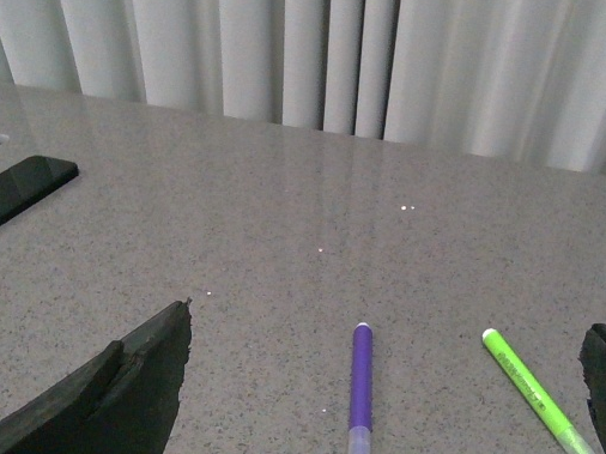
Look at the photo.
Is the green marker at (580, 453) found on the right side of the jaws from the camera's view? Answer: Yes.
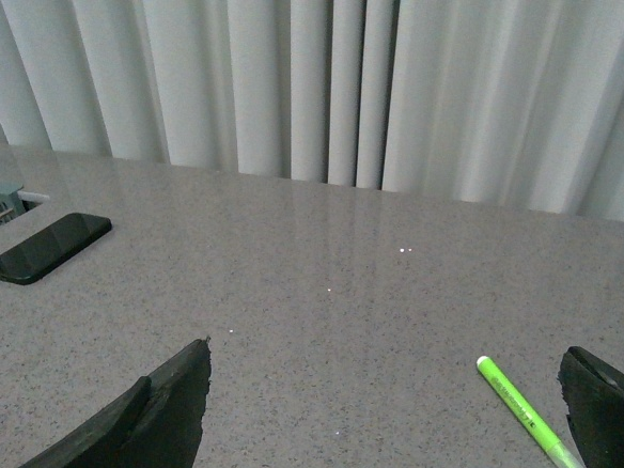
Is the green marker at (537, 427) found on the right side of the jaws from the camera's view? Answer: Yes.
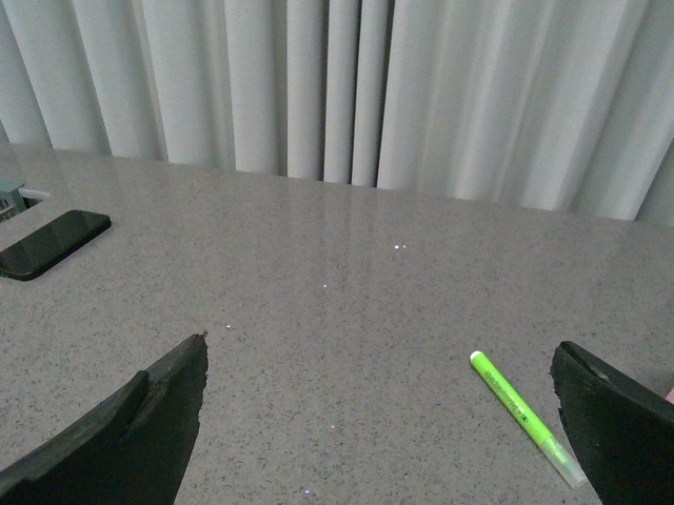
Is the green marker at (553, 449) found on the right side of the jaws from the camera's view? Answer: Yes.
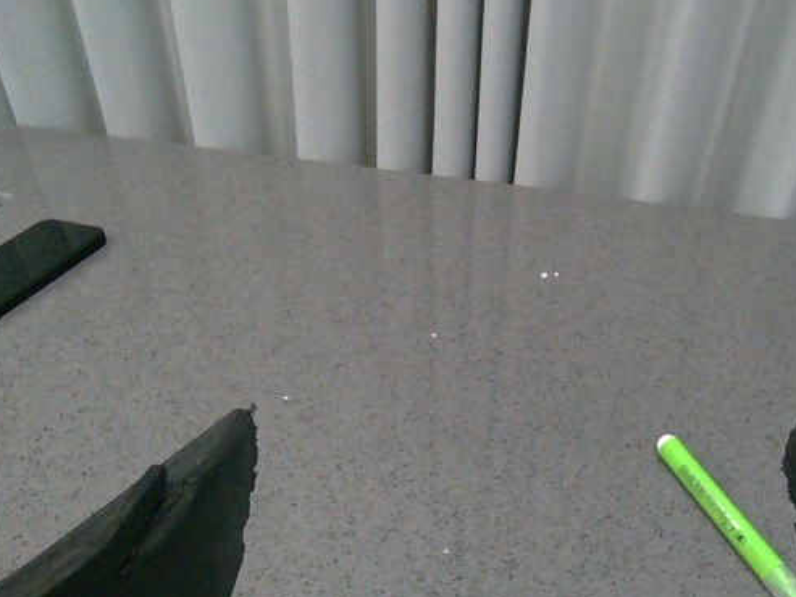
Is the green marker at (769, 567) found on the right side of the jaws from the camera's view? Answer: Yes.
